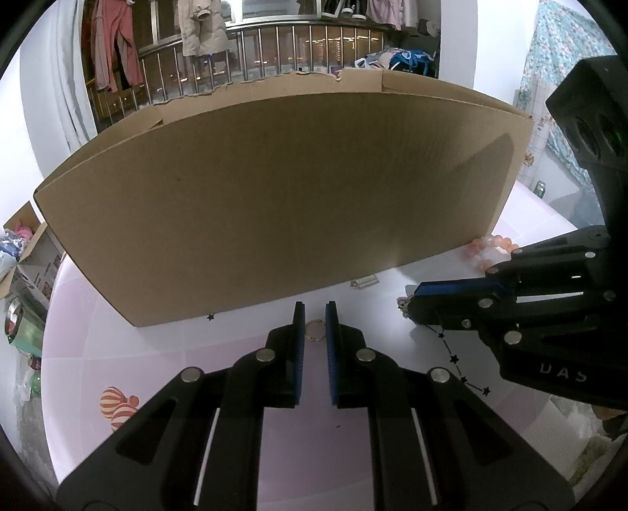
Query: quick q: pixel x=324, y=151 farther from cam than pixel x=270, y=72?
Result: No
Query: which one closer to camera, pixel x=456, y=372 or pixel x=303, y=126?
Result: pixel x=303, y=126
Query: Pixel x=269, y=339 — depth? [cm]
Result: 9.4
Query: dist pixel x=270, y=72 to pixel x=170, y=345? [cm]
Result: 230.3
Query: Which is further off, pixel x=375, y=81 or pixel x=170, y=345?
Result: pixel x=375, y=81
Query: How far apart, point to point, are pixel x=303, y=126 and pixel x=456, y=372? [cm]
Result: 13.9
